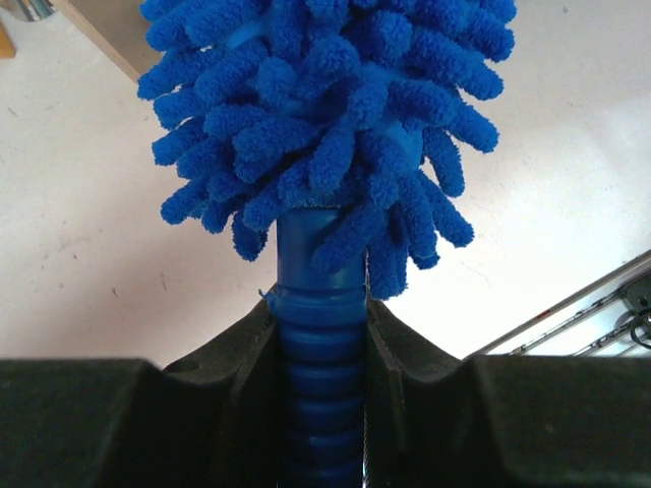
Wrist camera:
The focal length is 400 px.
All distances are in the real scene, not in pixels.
The estimated distance from the spot at pixel (601, 344) to the spot at pixel (56, 214) is 0.582m.
Compared with the spot at pixel (423, 20), the spot at pixel (36, 329) is farther from the lens by 0.340m.
The estimated depth of the spot at pixel (601, 344) from the camera is 0.373m.
Looking through the camera, the spot at pixel (100, 176) is about 0.445m away.
Seen from the camera, the spot at pixel (286, 164) lies at a depth of 0.098m.
Seen from the camera, the spot at pixel (608, 27) lies at a depth of 0.412m.
The depth at the spot at pixel (56, 214) is 0.444m.
